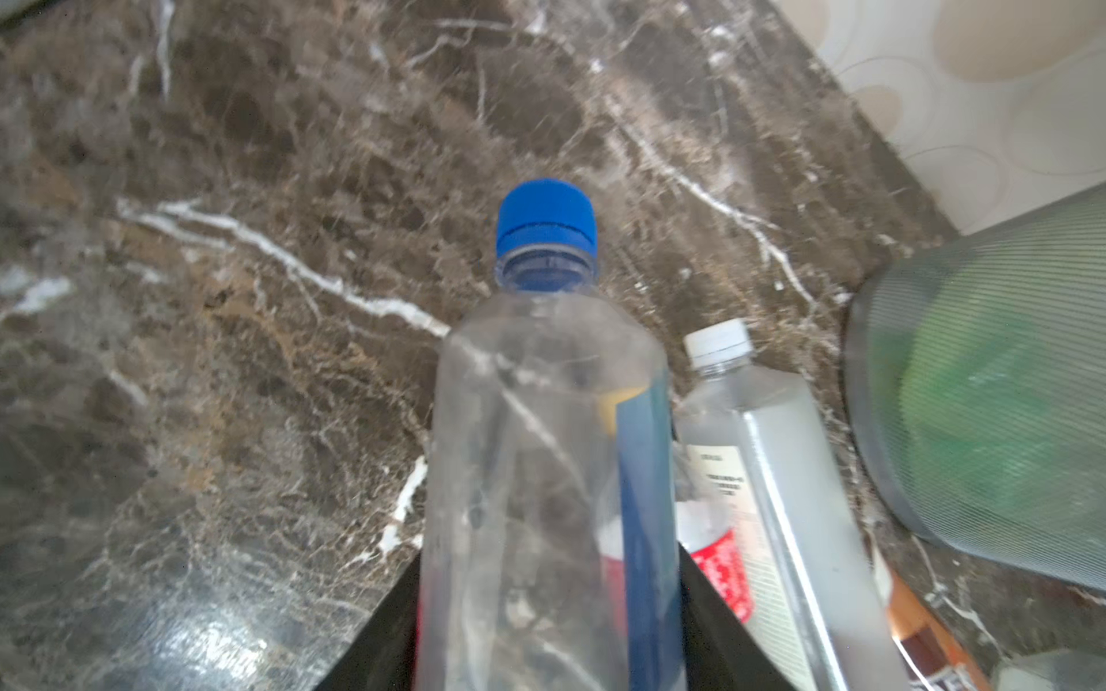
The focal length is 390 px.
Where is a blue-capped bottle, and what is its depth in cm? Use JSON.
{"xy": [550, 574], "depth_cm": 6.4}
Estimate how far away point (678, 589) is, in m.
0.075
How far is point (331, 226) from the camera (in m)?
0.178
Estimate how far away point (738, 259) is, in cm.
26.8
